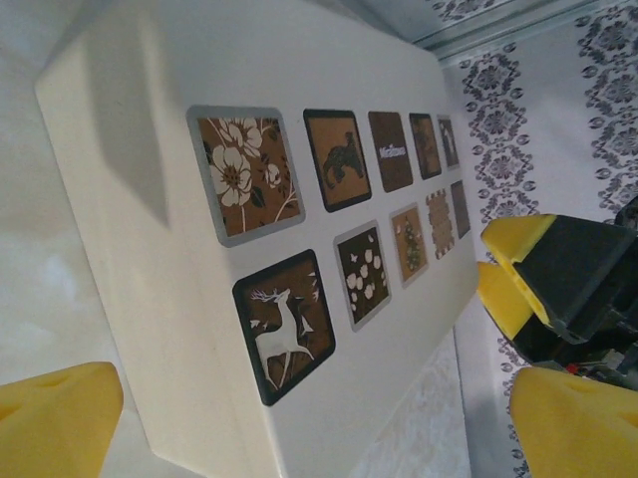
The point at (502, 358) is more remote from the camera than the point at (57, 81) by 39.4 centimetres.
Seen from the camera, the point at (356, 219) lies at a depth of 16.4 centimetres.
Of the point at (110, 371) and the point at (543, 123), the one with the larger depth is the point at (543, 123).
